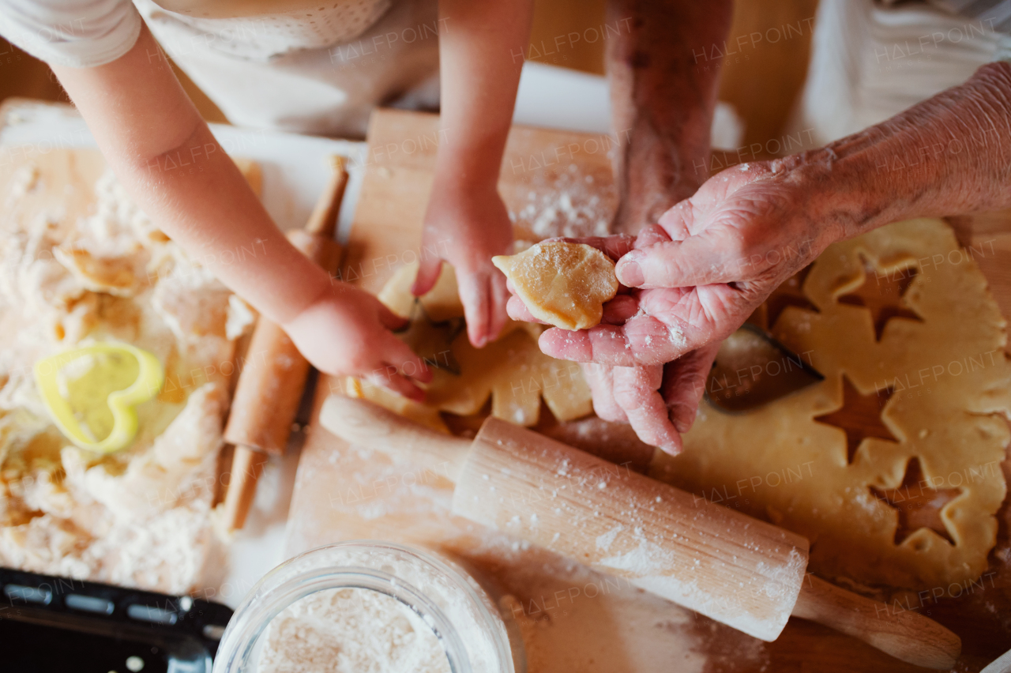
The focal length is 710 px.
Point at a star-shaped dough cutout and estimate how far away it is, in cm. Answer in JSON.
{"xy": [859, 416], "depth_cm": 41.2}
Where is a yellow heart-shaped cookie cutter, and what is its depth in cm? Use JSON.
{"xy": [92, 385], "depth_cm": 40.9}
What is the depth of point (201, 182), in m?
0.35
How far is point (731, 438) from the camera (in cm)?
39.8
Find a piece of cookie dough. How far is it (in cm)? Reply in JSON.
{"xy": [562, 282], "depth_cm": 32.0}
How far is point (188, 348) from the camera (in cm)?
42.7
